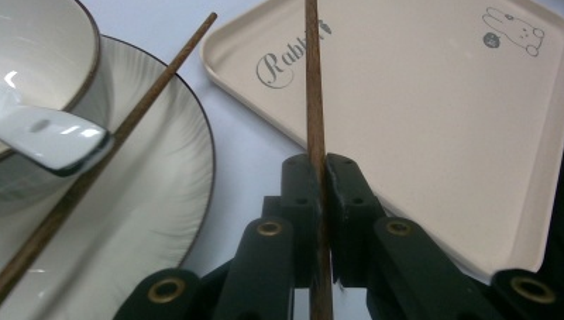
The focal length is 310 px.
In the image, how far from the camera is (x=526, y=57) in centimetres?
32.0

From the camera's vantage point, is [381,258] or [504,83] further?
[504,83]

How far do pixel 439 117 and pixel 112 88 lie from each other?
0.231m

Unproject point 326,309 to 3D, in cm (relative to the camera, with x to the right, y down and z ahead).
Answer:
(1.2, 4.0, 8.1)

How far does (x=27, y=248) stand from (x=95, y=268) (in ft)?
0.112

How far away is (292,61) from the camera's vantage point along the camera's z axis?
24.4 centimetres

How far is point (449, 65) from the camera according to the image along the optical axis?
284 millimetres

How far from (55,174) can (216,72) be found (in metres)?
0.158

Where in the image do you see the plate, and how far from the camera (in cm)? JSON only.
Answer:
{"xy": [151, 203], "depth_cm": 16.0}

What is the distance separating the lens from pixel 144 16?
0.239 m

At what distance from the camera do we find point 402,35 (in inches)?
11.53

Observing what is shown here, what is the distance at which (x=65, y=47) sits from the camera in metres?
0.138

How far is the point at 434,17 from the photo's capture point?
1.058ft

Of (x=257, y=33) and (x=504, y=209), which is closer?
(x=504, y=209)

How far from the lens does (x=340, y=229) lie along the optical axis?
0.252ft

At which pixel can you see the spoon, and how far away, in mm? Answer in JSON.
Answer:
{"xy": [55, 140], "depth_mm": 83}

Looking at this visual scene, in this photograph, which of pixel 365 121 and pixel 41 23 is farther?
pixel 365 121

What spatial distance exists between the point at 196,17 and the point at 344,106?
14.1cm

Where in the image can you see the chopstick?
(313,82)

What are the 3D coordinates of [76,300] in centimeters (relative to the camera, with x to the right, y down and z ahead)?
(-8.9, 6.1, 13.3)
